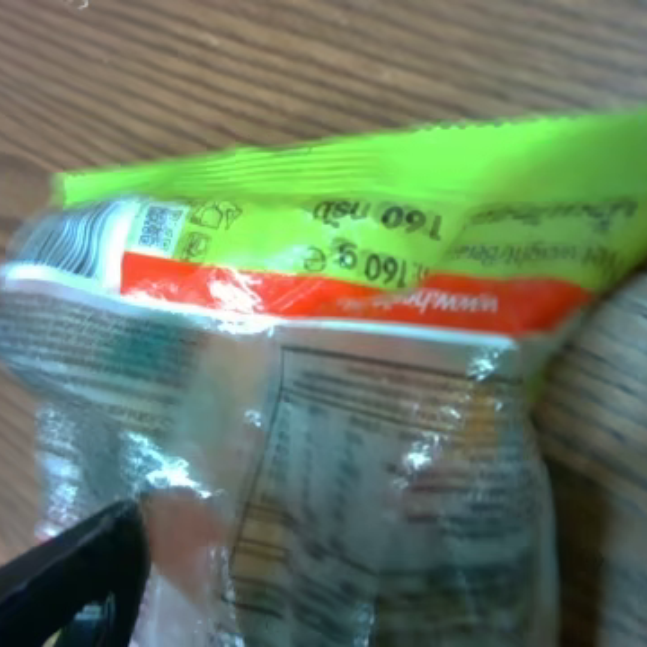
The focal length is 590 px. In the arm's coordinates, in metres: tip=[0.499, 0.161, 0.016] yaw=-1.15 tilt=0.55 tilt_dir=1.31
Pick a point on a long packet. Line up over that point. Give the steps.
Long packet: pixel (283, 317)
Spot straight below the gripper: (409, 527)
Error right in the picture ~ -0.023 m
Error up in the picture ~ 0.034 m
Picture right, in the arm's axes = (cos(yaw), sin(yaw)) = (cos(-1.15), sin(-1.15)) = (0.408, -0.913)
Picture up, in the arm's axes = (-sin(yaw), cos(yaw)) = (0.913, 0.408)
Move = error right * picture right + error up * picture up = -0.023 * (0.408, -0.913) + 0.034 * (0.913, 0.408) = (0.022, 0.035) m
Goal = tip + move = (0.499, 0.161) + (0.022, 0.035) = (0.521, 0.196) m
Length of the move = sqrt(0.022**2 + 0.035**2) = 0.041 m
Lined up already (within 0.02 m)? 0.041 >= 0.02, so no
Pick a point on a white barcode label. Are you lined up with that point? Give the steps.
White barcode label: pixel (159, 225)
Spot straight below the gripper: (409, 527)
Error right in the picture ~ -0.050 m
Error up in the picture ~ 0.051 m
Picture right, in the arm's axes = (cos(yaw), sin(yaw)) = (cos(-1.15), sin(-1.15)) = (0.408, -0.913)
Picture up, in the arm's axes = (-sin(yaw), cos(yaw)) = (0.913, 0.408)
Move = error right * picture right + error up * picture up = -0.050 * (0.408, -0.913) + 0.051 * (0.913, 0.408) = (0.026, 0.066) m
Goal = tip + move = (0.499, 0.161) + (0.026, 0.066) = (0.525, 0.227) m
Length of the move = sqrt(0.026**2 + 0.066**2) = 0.071 m
Lined up (within 0.02 m)? 0.071 >= 0.02, so no
